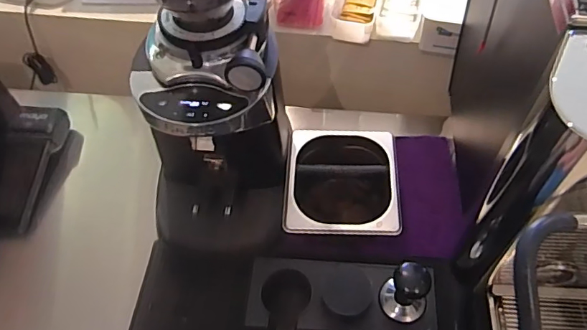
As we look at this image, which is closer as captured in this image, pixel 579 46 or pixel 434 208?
pixel 579 46

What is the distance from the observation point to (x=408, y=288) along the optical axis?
52.5 centimetres

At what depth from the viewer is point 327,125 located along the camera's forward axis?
108.2 cm

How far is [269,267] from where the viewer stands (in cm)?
61.0

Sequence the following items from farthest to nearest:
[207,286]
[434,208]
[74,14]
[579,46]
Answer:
[74,14], [434,208], [207,286], [579,46]

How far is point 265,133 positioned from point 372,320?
29.4 cm

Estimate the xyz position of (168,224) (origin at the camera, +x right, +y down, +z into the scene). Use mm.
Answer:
(-183, 87, 705)

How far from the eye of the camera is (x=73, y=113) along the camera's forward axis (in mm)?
2270

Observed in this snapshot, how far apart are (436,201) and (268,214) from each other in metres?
0.282

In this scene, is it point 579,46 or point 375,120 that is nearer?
point 579,46

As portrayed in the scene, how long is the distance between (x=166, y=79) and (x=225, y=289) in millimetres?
300

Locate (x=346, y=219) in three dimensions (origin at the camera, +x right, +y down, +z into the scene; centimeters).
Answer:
(7.8, 8.1, 67.8)

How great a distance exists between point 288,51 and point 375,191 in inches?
11.88

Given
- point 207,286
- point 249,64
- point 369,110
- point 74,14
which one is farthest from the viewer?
point 369,110

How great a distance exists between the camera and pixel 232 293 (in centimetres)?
66.1

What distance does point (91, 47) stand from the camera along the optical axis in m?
1.034

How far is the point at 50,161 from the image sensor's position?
0.819 meters

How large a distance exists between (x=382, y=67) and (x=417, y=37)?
0.120m

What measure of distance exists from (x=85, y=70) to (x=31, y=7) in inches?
7.27

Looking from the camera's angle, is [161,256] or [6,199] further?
[6,199]

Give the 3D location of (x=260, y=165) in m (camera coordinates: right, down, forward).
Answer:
(-0.047, 0.001, 0.687)

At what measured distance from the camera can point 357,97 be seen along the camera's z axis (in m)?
0.973

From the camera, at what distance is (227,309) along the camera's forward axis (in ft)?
2.154
